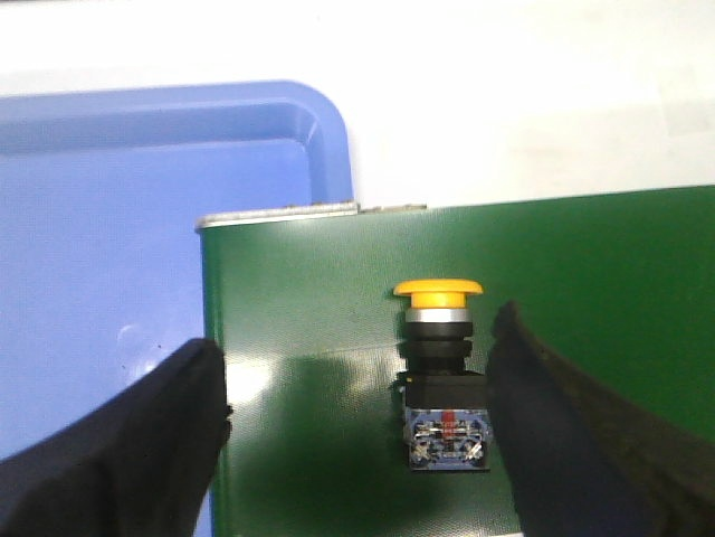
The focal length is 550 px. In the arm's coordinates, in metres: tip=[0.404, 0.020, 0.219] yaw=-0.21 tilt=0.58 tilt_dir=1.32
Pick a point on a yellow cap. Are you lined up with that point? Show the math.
Yellow cap: pixel (430, 293)
Spot straight below the gripper: (339, 386)
Offset right in the image ≈ 0.037 m
Offset up in the image ≈ 0.039 m
Image right, in the arm's axes = (cos(yaw), sin(yaw)) = (cos(-0.21), sin(-0.21)) = (0.978, -0.208)
Image up, in the arm's axes = (-sin(yaw), cos(yaw)) = (0.208, 0.978)
Move = offset right · image right + offset up · image up = 0.037 · (0.978, -0.208) + 0.039 · (0.208, 0.978) = (0.044, 0.030) m
Goal = tip + move = (0.404, 0.020) + (0.044, 0.030) = (0.448, 0.050) m
Length of the move = √(0.044² + 0.030²) = 0.053 m
Lined up (within 0.02 m)? 0.053 ≥ 0.02, so no
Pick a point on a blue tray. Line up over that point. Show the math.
Blue tray: pixel (110, 173)
Spot straight below the gripper: (339, 386)
Offset right in the image ≈ -0.138 m
Offset up in the image ≈ 0.116 m
Image right, in the arm's axes = (cos(yaw), sin(yaw)) = (cos(-0.21), sin(-0.21)) = (0.978, -0.208)
Image up, in the arm's axes = (-sin(yaw), cos(yaw)) = (0.208, 0.978)
Move = offset right · image right + offset up · image up = -0.138 · (0.978, -0.208) + 0.116 · (0.208, 0.978) = (-0.111, 0.142) m
Goal = tip + move = (0.404, 0.020) + (-0.111, 0.142) = (0.293, 0.162) m
Length of the move = √((-0.111)² + 0.142²) = 0.180 m
Lined up before moving (within 0.02 m)? 0.180 ≥ 0.02, so no
